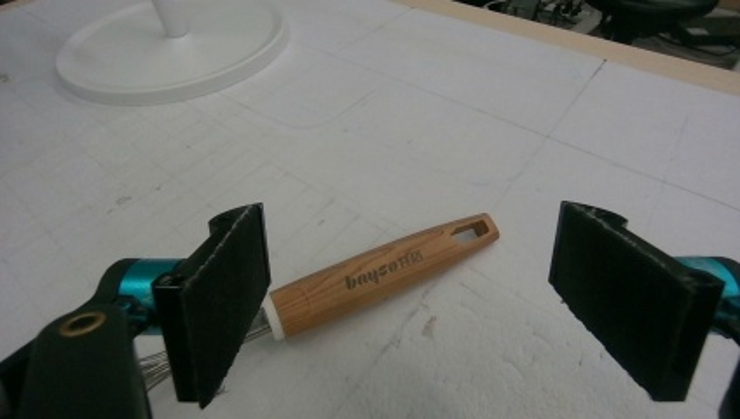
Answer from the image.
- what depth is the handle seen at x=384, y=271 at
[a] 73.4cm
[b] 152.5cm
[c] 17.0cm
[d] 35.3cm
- c
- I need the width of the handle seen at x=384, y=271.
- 2.2cm
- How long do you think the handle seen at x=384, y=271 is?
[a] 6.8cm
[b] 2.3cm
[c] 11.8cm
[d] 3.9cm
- c
